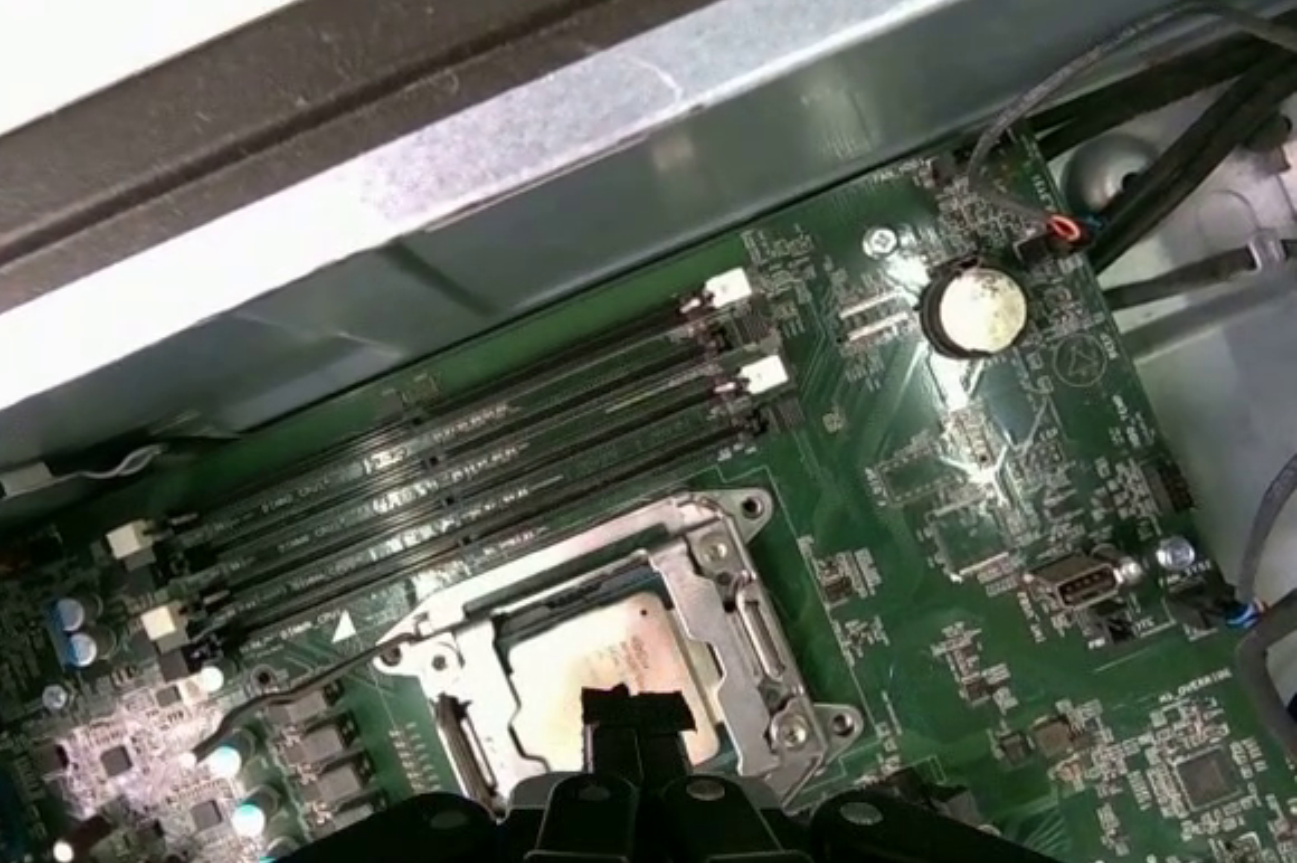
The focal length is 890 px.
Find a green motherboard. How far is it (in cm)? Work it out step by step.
Position in the image: (877, 385)
Edge pixels: (43, 530), (1193, 530)
Size in the image = 1193 - 43 = 1150 px
True size ~ 27.8 cm
Depth = focal length * true size / size in the image = 890 * 27.8 / 1150 = 21.5 cm
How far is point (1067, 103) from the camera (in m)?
0.222
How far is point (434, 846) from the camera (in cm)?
9.7
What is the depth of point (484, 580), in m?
0.212
